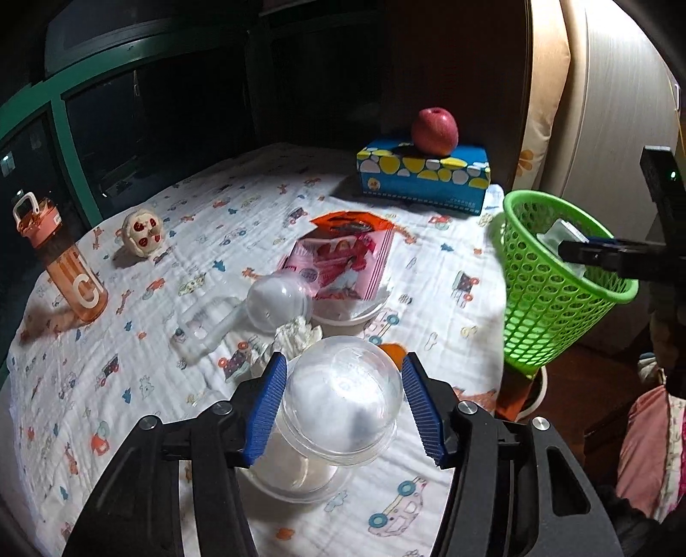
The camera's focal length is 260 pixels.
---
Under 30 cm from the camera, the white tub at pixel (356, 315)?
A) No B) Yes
B
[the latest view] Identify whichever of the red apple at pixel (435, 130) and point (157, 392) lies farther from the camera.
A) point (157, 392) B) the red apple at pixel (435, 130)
B
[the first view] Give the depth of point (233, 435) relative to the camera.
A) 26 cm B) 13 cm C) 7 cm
C
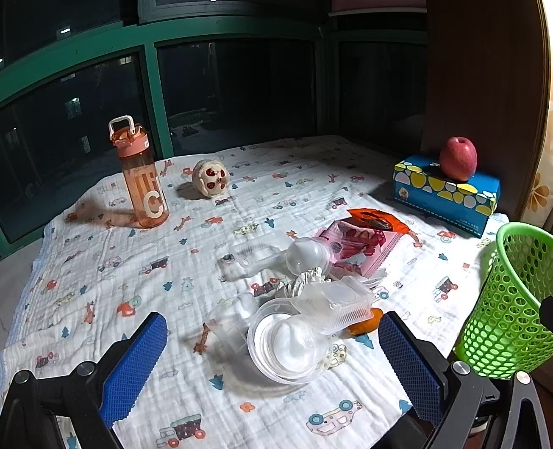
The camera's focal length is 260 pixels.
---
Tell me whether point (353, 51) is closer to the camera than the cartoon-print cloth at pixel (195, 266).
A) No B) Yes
A
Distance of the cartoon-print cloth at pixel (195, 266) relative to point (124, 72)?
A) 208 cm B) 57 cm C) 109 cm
B
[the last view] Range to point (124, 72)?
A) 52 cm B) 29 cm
A
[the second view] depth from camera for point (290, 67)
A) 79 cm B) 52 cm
A
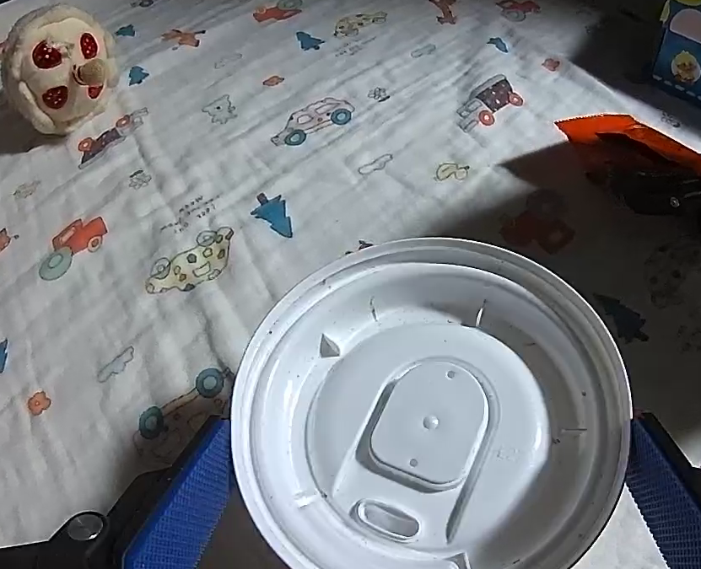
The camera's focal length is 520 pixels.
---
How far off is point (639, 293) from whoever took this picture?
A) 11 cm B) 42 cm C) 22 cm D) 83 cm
C
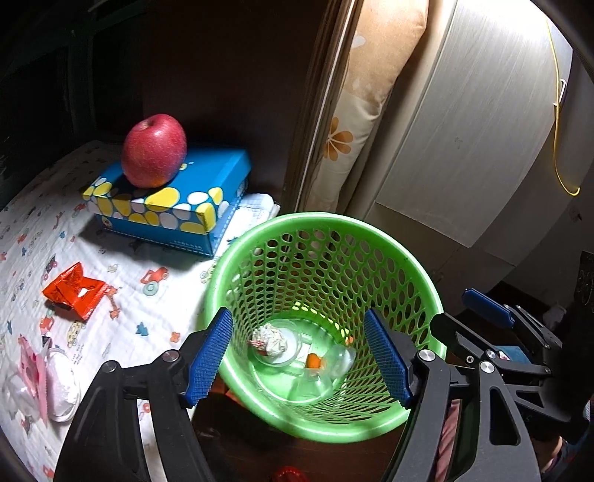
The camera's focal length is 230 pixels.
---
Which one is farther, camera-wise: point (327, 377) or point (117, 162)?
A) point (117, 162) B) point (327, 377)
B
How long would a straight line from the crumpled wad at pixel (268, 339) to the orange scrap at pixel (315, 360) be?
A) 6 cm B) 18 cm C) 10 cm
C
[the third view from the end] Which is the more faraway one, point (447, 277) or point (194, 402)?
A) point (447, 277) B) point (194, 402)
A
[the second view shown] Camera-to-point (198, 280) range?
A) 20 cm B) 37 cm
B
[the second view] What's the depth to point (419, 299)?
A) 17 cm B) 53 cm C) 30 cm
C
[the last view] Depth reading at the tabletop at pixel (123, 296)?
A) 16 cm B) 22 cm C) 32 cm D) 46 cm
B
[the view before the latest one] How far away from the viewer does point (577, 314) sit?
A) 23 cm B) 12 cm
B
